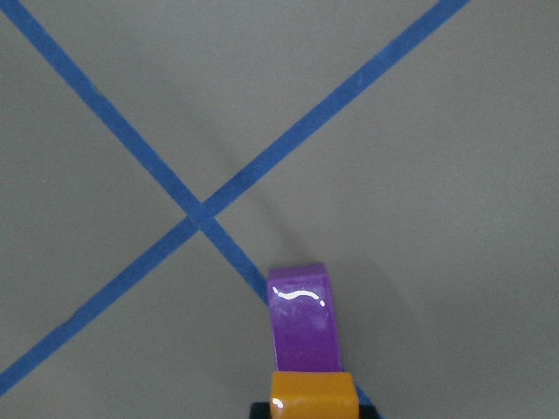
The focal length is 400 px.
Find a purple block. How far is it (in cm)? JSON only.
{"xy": [300, 296], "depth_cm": 18.8}
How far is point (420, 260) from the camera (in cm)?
21.6
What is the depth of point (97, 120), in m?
0.21
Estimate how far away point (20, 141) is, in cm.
21.3
